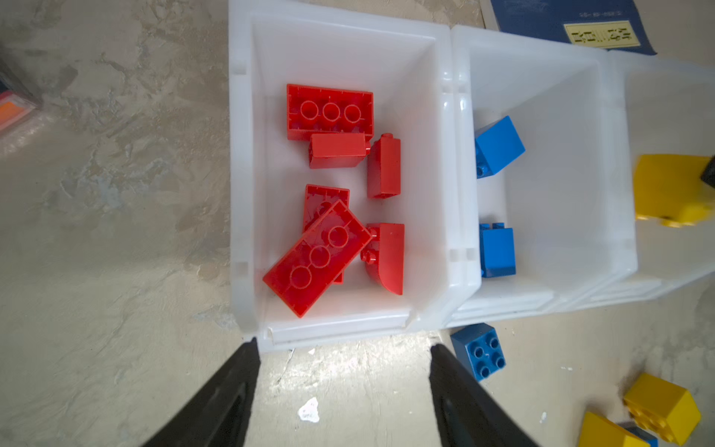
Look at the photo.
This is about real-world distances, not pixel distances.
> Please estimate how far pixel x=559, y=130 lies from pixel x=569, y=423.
approx. 26.2 centimetres
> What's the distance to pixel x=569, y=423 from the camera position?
approx. 24.4 centimetres
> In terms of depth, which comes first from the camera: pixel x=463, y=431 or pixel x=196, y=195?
pixel x=463, y=431
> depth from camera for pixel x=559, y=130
approx. 19.4 centimetres
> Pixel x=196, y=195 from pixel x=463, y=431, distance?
approx. 19.7 centimetres
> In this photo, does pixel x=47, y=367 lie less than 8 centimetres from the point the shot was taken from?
nope
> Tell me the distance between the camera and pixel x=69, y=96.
approx. 17.2 centimetres
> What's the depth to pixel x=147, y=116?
approx. 18.1 centimetres
